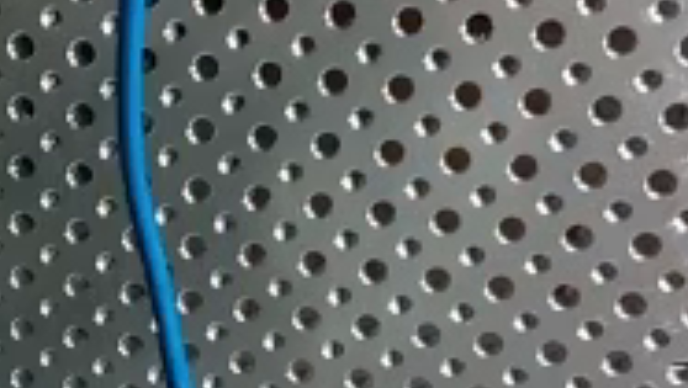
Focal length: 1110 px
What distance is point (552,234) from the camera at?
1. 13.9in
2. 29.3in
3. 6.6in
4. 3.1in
1
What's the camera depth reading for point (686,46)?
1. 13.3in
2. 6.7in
1
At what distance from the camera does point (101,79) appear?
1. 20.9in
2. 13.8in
2
